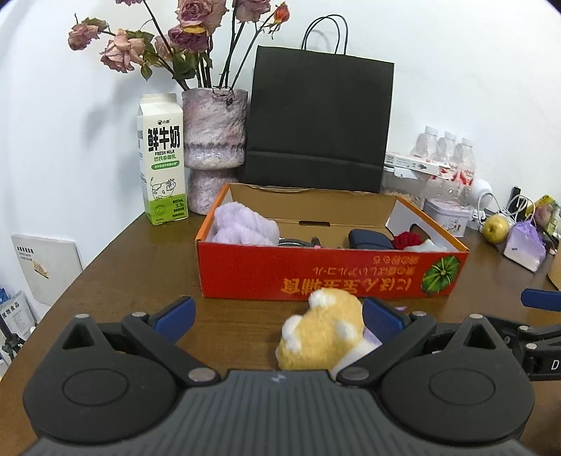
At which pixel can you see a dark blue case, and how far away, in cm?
(368, 239), 37.0 cm

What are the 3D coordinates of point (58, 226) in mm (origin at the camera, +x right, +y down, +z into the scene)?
(-703, -22, 609)

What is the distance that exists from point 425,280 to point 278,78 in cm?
38.3

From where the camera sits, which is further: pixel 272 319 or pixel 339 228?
pixel 339 228

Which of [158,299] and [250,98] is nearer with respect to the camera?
[158,299]

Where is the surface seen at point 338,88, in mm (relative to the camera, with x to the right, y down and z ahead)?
(101, -251, 393)

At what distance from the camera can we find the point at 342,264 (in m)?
0.257

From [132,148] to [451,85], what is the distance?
0.792 m

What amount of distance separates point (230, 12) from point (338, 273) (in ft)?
1.834

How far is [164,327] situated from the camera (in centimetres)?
9.9

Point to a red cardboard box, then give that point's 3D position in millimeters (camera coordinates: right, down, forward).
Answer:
(330, 274), at (52, 41, 262)

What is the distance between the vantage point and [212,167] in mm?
431

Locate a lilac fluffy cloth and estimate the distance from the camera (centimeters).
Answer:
(242,226), 25.4 centimeters

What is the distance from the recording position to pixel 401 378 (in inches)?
2.12

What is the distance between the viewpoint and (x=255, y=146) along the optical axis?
1.438 ft

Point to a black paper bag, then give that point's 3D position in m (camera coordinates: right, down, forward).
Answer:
(317,123), at (0.066, -0.191, 0.421)

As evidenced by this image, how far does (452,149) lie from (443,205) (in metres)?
0.154

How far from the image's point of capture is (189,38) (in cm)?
28.1

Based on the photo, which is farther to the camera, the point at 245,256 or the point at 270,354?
the point at 245,256

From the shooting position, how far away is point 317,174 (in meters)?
0.454

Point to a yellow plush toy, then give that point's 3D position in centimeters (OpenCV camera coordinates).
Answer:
(323,332), at (3.0, 6.7, 16.8)

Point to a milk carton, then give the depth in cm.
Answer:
(163,158), 39.6 cm

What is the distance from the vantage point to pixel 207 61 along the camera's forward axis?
0.348 m
